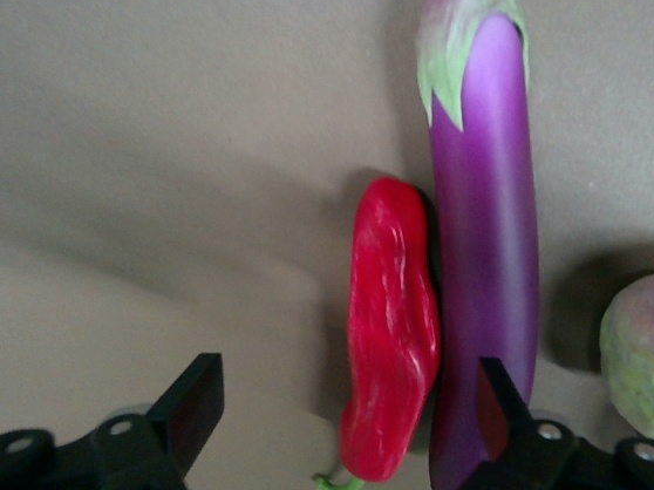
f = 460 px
Tell me: which way should the gripper move sideways to line up with the chili @ (389, 339), left or right? Return JSON. Answer: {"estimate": "right"}
Which way along the left-right axis of the frame is the hand from the eggplant @ (485, 257)? Return JSON. Answer: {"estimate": "left"}
Considering only the vertical axis of the image, is the eggplant @ (485, 257) down or up from the chili @ (389, 339)? Return JSON. Answer: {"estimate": "up"}
